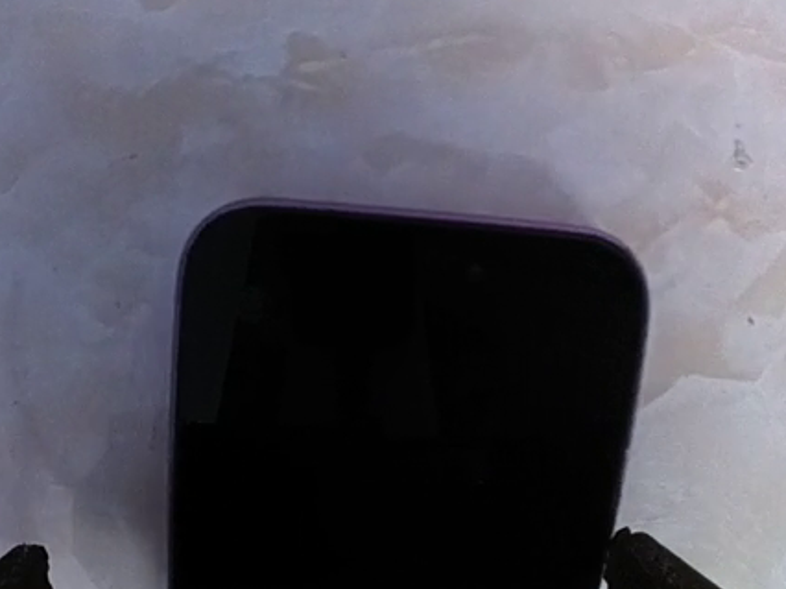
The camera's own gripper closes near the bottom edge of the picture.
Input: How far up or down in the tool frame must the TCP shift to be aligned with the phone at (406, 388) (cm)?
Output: up: 3.0 cm
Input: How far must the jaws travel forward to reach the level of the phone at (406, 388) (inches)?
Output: ~0.5 in
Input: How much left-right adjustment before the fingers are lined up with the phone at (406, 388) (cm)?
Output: right: 1.1 cm
